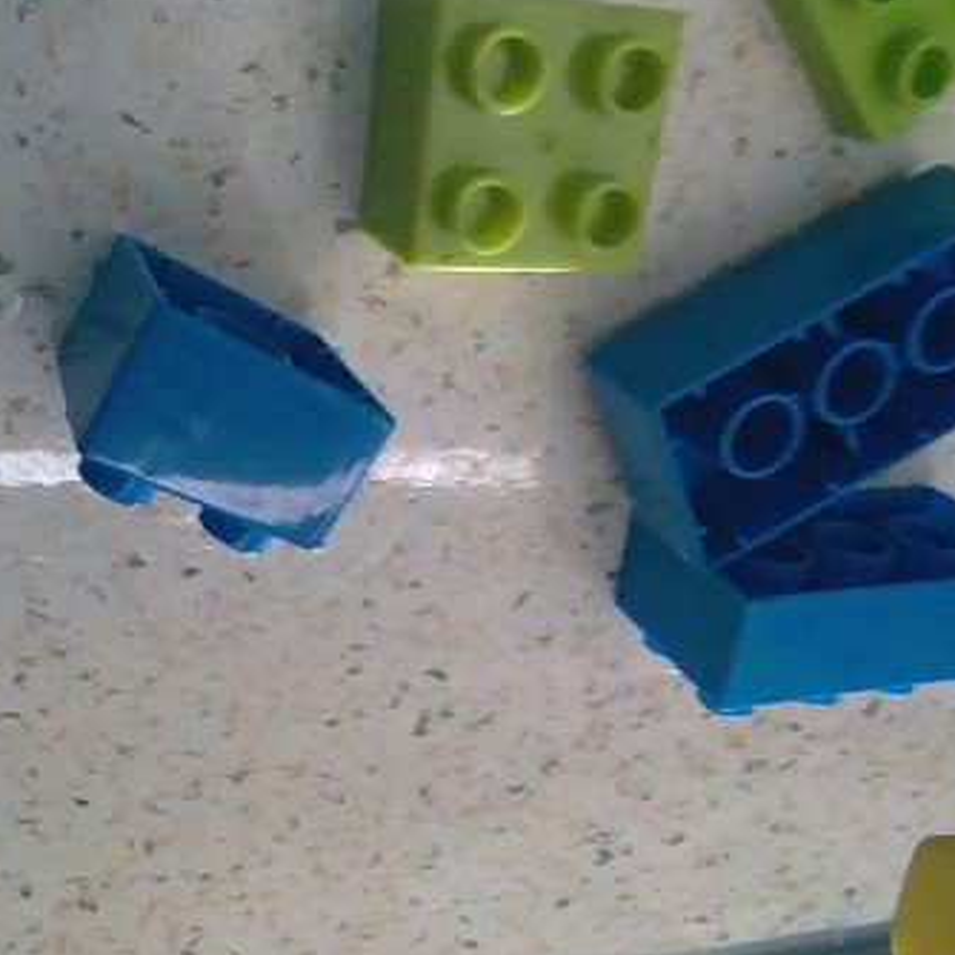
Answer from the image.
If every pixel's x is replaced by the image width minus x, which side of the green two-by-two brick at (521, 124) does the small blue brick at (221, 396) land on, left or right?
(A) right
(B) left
A
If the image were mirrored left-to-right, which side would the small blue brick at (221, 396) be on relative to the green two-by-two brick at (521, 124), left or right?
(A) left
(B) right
B
